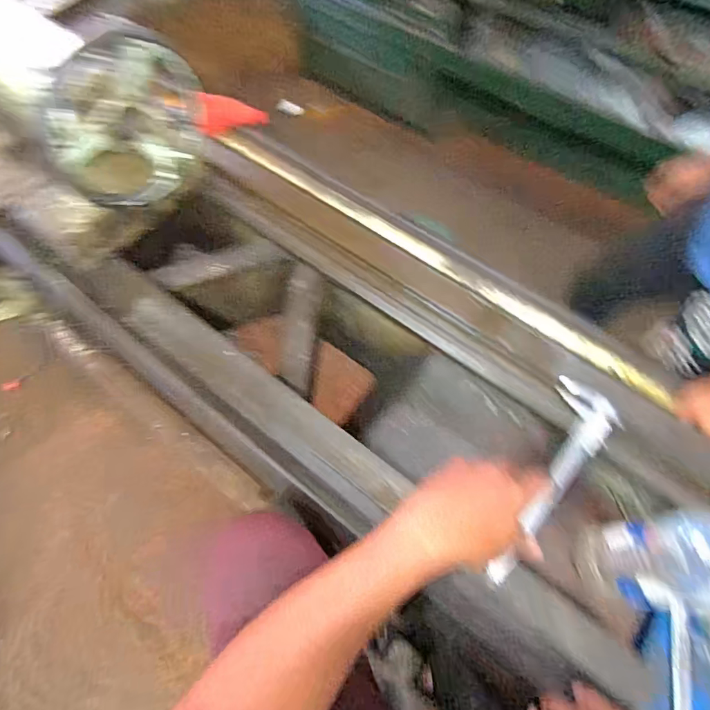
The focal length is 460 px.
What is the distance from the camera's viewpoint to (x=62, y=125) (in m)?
0.525

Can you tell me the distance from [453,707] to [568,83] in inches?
74.31

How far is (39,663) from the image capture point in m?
1.290

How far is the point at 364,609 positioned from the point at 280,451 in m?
0.295

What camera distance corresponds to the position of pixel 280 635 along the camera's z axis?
366 millimetres

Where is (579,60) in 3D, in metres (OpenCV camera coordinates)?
(0.771, -1.018, 1.578)

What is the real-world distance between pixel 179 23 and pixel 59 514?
5.909ft

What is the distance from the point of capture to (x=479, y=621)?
0.548 meters

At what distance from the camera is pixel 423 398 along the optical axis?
0.747 metres

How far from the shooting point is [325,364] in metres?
1.469

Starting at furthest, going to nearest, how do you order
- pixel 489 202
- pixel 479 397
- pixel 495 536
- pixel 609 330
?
pixel 489 202
pixel 609 330
pixel 479 397
pixel 495 536

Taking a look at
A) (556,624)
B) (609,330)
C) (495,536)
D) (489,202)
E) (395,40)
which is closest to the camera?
(495,536)

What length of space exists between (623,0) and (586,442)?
150.3cm

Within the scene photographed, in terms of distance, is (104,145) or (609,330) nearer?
(104,145)

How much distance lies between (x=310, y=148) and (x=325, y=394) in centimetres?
133.9

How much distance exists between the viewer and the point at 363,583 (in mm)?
363

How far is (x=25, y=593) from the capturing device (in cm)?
135.0

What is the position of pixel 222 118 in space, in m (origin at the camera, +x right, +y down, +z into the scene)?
(-0.321, -0.566, 1.070)

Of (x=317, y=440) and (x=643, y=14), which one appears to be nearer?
(x=317, y=440)

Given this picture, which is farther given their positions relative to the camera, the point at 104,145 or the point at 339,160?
the point at 339,160

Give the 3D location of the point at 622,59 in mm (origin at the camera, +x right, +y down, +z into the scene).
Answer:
(867, -964, 1492)

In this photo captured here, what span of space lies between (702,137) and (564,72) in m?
0.509

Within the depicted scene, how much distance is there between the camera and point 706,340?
803 millimetres
